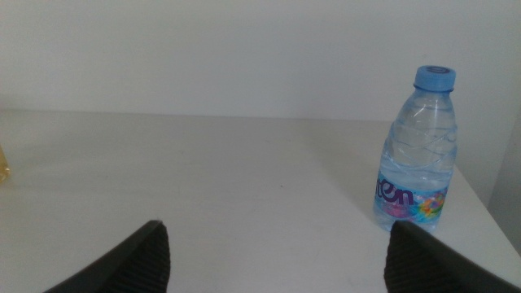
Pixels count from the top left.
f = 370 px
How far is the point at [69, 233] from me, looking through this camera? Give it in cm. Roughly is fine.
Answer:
About 38 cm from the camera.
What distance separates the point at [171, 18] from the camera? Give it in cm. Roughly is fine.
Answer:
Close to 59 cm.
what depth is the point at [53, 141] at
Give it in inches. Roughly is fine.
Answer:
22 in or so.
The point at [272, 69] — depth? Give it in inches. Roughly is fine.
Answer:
The depth is 24 in.
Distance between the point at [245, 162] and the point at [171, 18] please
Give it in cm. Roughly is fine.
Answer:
Roughly 27 cm in a straight line.
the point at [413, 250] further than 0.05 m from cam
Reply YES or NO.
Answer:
YES
